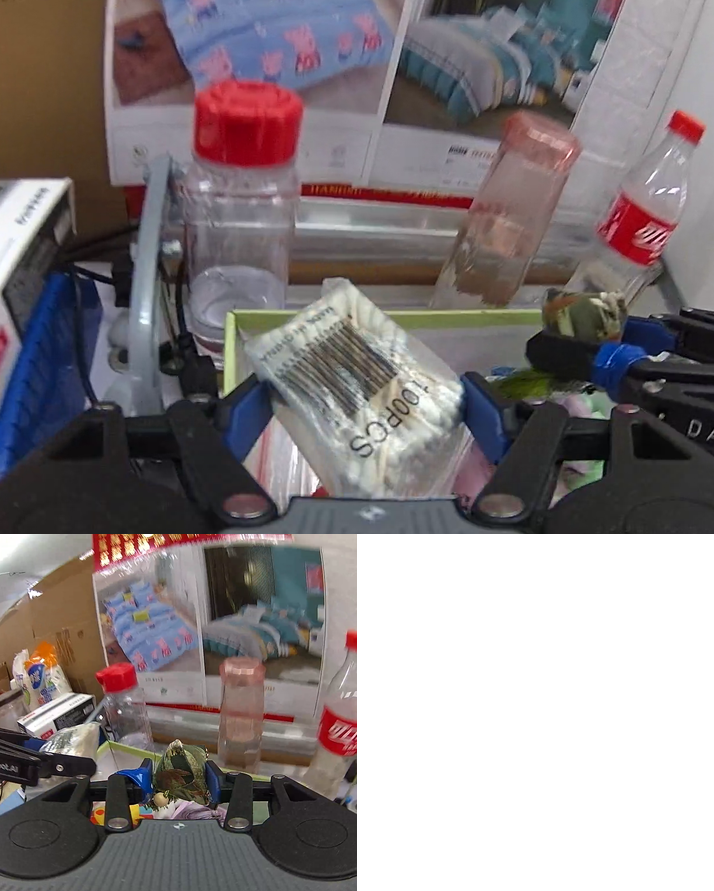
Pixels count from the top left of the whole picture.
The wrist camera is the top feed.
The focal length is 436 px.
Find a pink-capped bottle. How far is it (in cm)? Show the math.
Pixel: (515, 214)
Edge pixels: (470, 203), (545, 236)
Span in pixels = √((545 - 470)² + (236 - 203)²) = 82 px
Physical span ≈ 5.7 cm
Depth = focal length · physical span / span in pixels = 436 · 5.7 / 82 = 30.3 cm
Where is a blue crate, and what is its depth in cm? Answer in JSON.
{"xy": [41, 370], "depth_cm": 17.7}
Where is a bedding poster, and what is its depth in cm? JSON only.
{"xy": [363, 16], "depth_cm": 26.4}
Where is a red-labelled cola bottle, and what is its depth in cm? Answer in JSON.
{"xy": [646, 218], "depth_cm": 29.3}
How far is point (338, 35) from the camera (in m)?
0.269
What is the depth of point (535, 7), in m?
0.288
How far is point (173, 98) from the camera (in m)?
0.258
